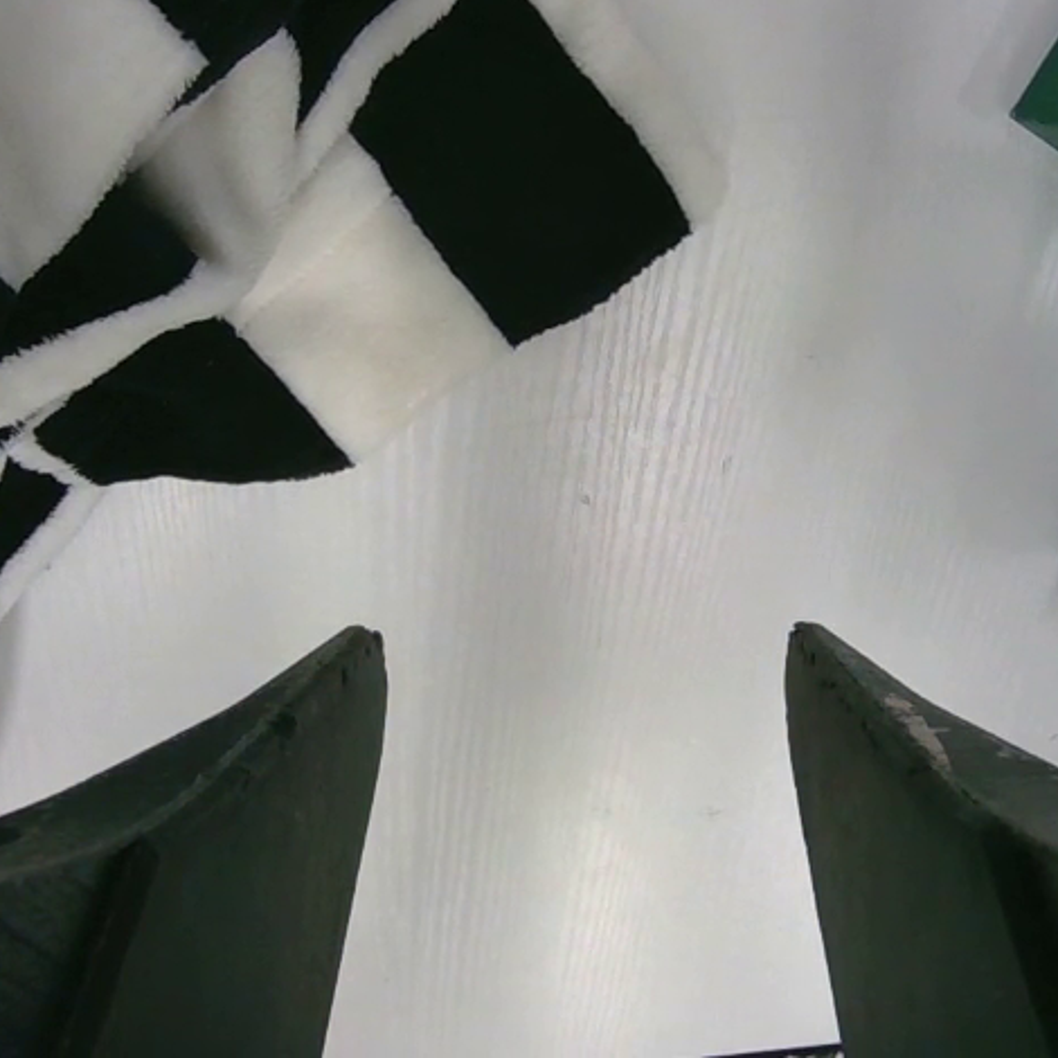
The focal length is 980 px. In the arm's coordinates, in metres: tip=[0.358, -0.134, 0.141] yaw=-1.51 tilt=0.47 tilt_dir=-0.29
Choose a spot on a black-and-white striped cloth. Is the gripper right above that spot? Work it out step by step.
Black-and-white striped cloth: pixel (77, 235)
Going straight down, the gripper lands at: (501, 388)
Offset right in the picture ~ -0.078 m
Offset up in the picture ~ 0.054 m
Picture right, in the arm's axes = (cos(yaw), sin(yaw)) = (cos(-1.51), sin(-1.51)) = (0.061, -0.998)
Picture up, in the arm's axes = (-sin(yaw), cos(yaw)) = (0.998, 0.061)
Move = offset right * picture right + offset up * picture up = -0.078 * (0.061, -0.998) + 0.054 * (0.998, 0.061) = (0.049, 0.081) m
Target = tip + move = (0.358, -0.134) + (0.049, 0.081) = (0.407, -0.053) m
Length of the move = sqrt(0.049**2 + 0.081**2) = 0.095 m
Lined up (within 0.02 m)? 0.095 >= 0.02, so no
